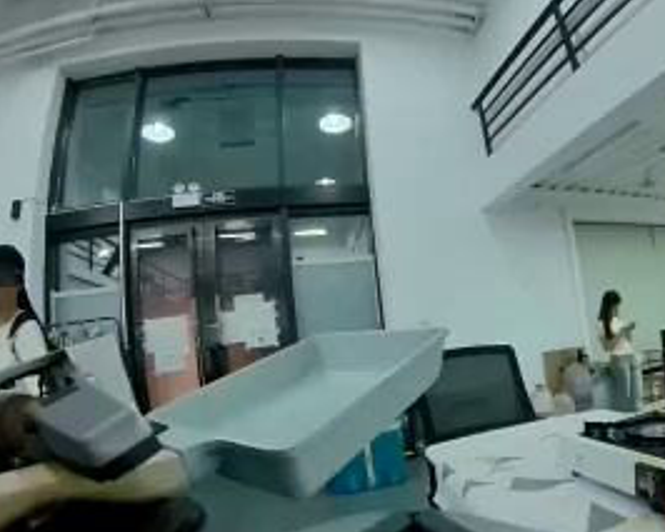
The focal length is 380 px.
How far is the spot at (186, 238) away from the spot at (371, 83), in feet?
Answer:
Straight line: 8.4 ft.
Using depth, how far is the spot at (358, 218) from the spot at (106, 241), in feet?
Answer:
I'd say 8.7 ft.
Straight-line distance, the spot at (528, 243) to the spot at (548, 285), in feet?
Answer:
That's roughly 1.8 ft.
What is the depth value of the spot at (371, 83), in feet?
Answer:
The depth is 13.6 ft.
